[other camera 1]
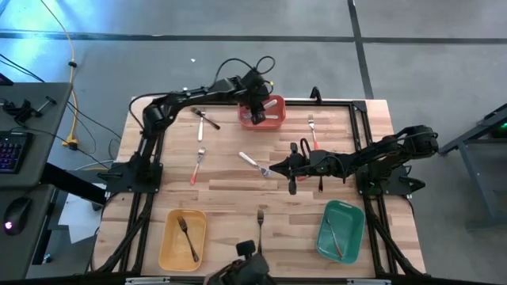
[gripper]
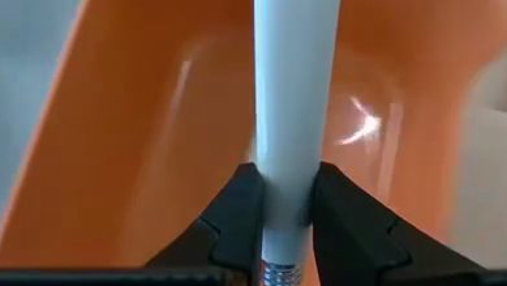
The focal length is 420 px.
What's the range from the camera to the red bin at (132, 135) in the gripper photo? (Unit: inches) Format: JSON {"estimate_in": 7.3}
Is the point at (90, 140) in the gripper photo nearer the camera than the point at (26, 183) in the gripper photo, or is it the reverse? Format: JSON {"estimate": "point at (26, 183) in the gripper photo"}
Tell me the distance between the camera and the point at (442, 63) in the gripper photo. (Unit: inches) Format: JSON {"estimate_in": 6.4}
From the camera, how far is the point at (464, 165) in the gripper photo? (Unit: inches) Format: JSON {"estimate_in": 7.5}
